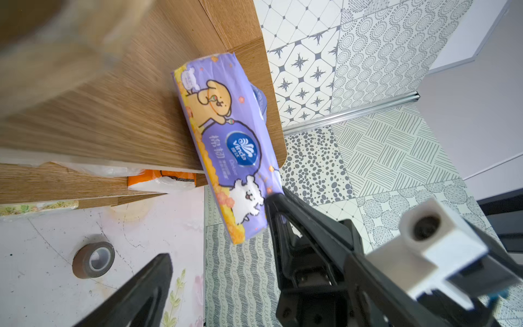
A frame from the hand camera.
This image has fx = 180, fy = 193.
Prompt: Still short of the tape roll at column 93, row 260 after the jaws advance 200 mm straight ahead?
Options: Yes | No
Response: No

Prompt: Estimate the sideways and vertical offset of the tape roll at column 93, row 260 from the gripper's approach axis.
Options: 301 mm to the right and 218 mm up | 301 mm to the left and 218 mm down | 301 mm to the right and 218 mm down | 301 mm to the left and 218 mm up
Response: 301 mm to the left and 218 mm down

